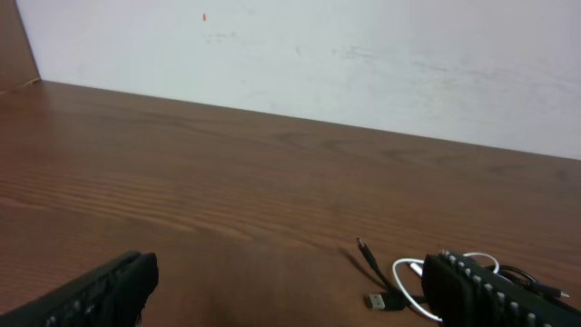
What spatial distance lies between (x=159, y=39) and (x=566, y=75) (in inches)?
29.84

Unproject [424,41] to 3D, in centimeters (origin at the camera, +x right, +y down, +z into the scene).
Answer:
(23.4, -21.9, 52.2)

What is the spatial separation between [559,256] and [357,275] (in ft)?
0.894

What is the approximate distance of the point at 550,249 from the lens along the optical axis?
14.60 inches

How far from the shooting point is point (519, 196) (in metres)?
0.466

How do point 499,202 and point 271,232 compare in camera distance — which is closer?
point 271,232

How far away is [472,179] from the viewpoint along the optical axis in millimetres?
494

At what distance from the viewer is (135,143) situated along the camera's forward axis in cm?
45.1

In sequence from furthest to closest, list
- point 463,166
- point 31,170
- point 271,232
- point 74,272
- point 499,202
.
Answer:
1. point 463,166
2. point 499,202
3. point 31,170
4. point 271,232
5. point 74,272

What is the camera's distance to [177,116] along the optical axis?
54.9 centimetres

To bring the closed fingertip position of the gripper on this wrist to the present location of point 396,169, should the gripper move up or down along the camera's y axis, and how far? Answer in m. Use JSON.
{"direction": "up", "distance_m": 0.025}

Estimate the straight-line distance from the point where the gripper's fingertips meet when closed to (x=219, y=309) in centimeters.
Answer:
19.0

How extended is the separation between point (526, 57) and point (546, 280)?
40.6 cm

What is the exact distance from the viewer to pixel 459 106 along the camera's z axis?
58.0cm

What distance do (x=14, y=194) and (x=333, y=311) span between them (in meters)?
0.370

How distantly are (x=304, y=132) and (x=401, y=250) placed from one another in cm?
29.5

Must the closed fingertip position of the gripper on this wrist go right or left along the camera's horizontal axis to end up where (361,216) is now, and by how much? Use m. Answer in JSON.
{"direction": "right", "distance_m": 0.088}

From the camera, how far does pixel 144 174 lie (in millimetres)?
389

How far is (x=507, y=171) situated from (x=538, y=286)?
29.8 centimetres

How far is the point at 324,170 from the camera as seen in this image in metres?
0.458

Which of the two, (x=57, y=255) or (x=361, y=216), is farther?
(x=361, y=216)

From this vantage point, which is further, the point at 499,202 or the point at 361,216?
the point at 499,202

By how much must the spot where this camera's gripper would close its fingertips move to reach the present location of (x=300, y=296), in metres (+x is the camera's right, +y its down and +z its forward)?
(0.008, 0.088, 0.175)

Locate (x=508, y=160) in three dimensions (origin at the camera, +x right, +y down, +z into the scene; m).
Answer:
(0.424, -0.008, 0.575)

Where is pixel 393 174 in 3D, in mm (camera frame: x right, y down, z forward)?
(160, 17, 472)

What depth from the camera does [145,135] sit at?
47.6 centimetres

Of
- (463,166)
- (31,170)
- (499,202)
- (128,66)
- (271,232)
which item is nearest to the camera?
(271,232)
